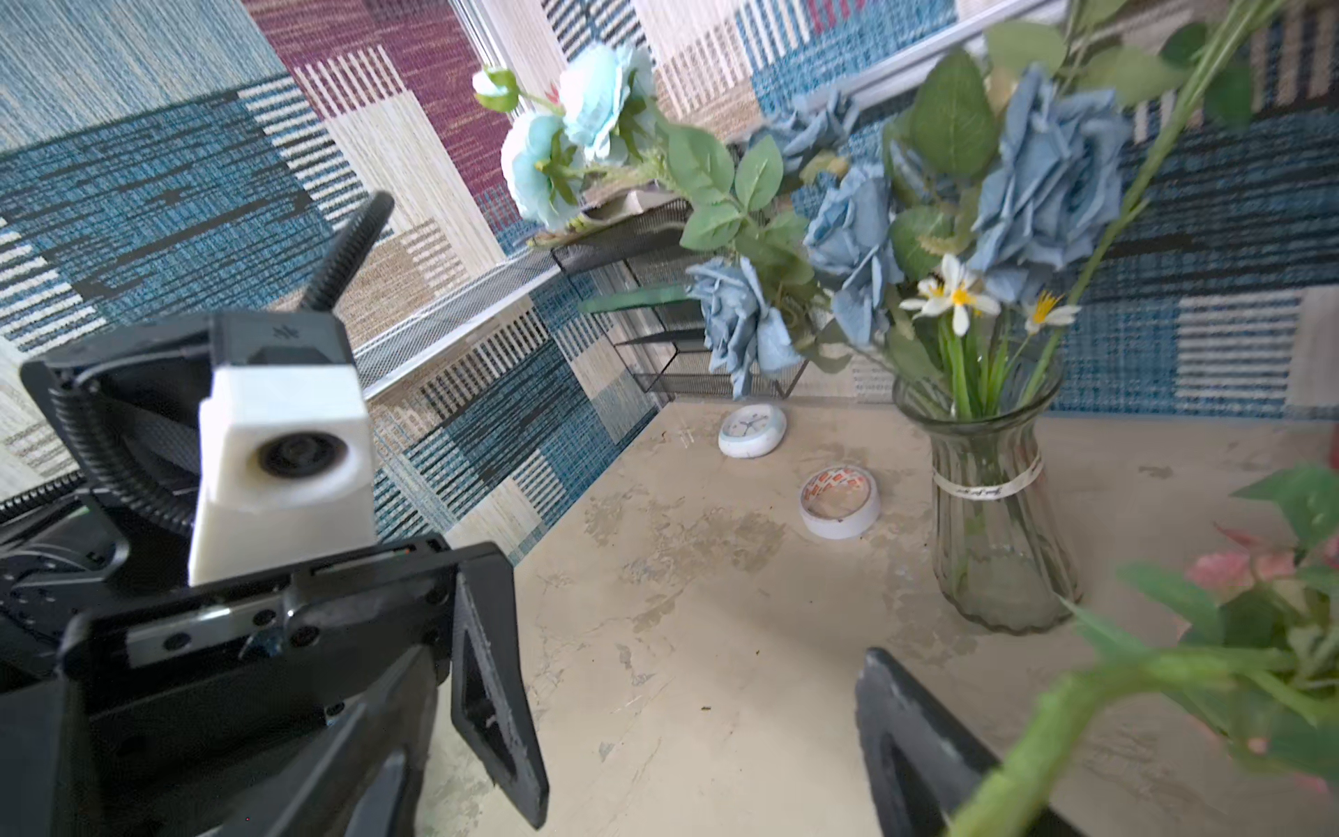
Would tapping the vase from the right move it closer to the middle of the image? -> Yes.
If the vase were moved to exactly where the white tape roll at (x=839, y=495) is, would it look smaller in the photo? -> Yes.
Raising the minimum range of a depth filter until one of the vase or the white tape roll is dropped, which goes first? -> The vase.
